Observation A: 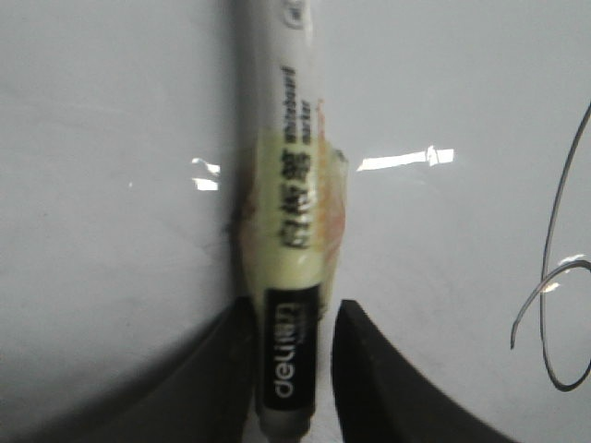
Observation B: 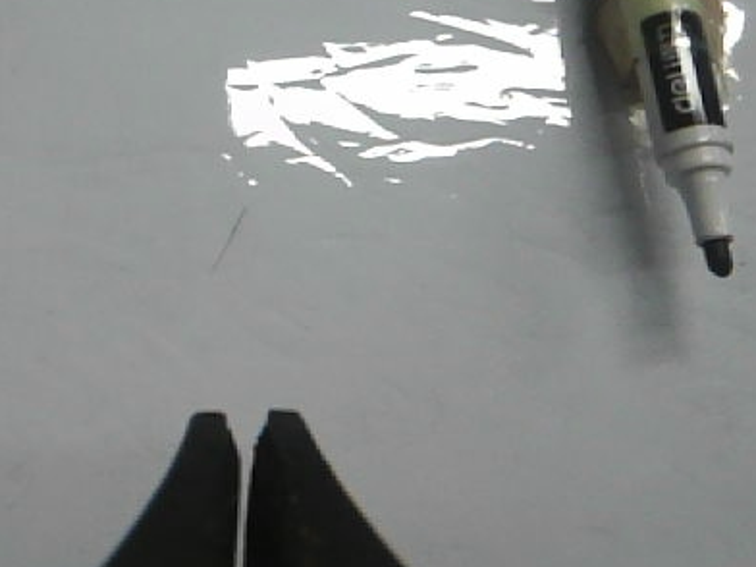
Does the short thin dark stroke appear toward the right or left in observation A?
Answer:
right
